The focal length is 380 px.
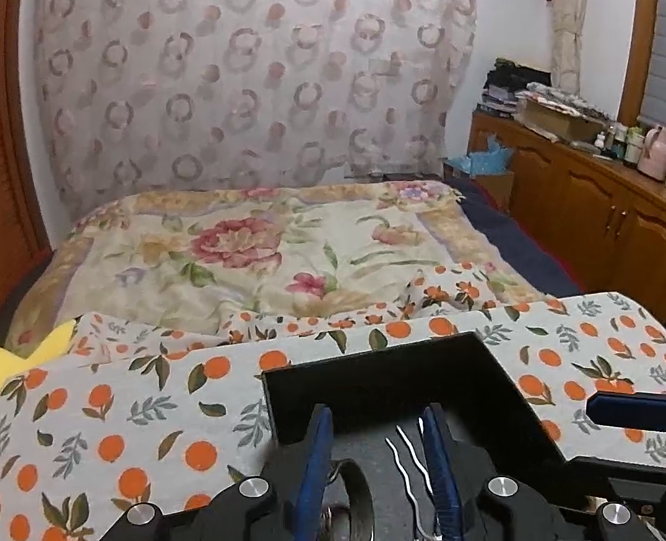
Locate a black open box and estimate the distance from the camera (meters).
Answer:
(380, 389), 0.216 meters

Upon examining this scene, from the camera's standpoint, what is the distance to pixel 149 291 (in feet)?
2.670

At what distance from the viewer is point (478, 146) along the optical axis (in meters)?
2.041

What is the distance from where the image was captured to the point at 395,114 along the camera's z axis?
1941 millimetres

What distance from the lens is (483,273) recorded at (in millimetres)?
707

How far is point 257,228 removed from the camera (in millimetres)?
1094

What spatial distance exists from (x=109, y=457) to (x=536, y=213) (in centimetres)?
186.0

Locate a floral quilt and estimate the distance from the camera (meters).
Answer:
(268, 252), 0.975 meters

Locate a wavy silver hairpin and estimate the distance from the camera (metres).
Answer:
(407,483), 0.188 metres

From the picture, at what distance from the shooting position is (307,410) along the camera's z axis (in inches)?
8.16

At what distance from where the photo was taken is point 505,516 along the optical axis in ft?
0.199

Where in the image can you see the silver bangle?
[349, 525]

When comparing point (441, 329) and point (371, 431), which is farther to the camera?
point (441, 329)

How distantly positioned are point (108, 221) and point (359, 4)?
1537mm

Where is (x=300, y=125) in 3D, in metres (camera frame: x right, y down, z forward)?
(-0.183, -0.764, 1.898)

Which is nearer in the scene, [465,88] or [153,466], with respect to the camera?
[153,466]

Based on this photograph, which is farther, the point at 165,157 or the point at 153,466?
the point at 165,157

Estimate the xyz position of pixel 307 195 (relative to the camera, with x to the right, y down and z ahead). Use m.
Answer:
(-0.090, -0.254, 1.281)

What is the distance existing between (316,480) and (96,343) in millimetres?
480

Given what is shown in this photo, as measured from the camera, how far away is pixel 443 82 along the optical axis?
1.864 m

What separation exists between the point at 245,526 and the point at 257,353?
0.224 meters
